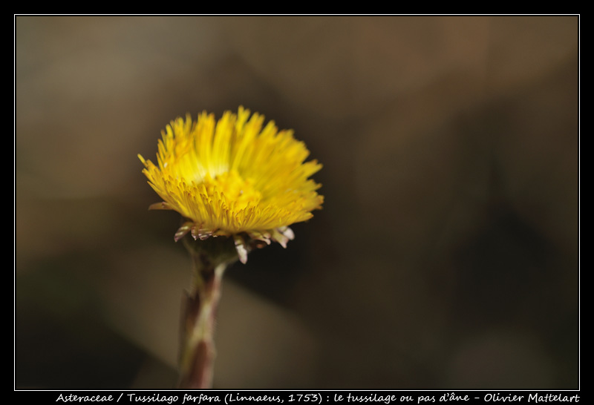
| sensor-to-yellow pollen center at (234, 189) distance (inches) | 2.6 |
| estimated 3D distance, the flower stem at (200, 317) to the yellow pollen center at (234, 189) (inches) | 0.7 |
| the flower stem at (200, 317) depth from viewpoint (inches) | 2.6 |
